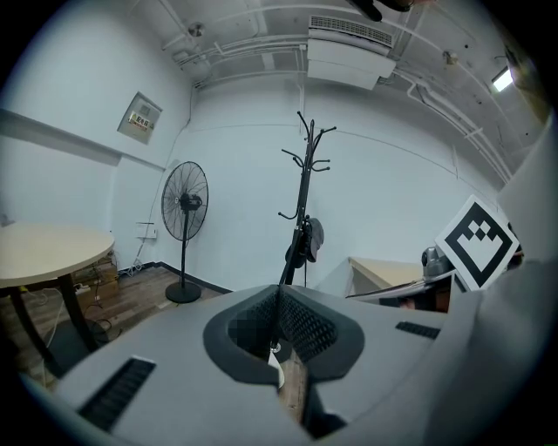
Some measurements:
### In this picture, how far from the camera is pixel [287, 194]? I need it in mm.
1408

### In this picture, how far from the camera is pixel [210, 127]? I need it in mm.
1571

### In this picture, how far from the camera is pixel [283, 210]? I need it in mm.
1407

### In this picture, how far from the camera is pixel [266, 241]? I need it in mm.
1420

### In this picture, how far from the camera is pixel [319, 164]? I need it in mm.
1377

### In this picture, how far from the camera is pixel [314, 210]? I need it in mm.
1369

